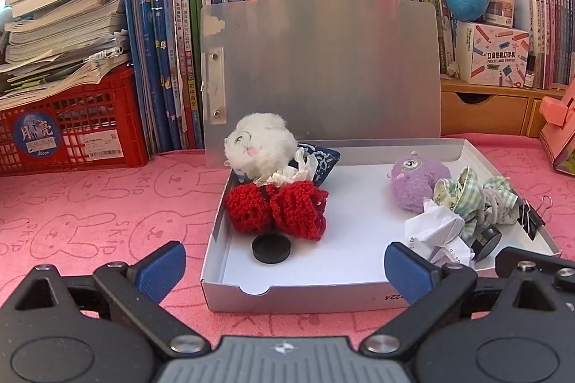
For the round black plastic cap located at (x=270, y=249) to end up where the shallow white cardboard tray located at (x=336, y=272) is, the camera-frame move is 55 mm right, 16 mm down and 19 mm back.
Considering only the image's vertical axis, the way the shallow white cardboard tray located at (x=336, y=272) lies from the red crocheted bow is down.
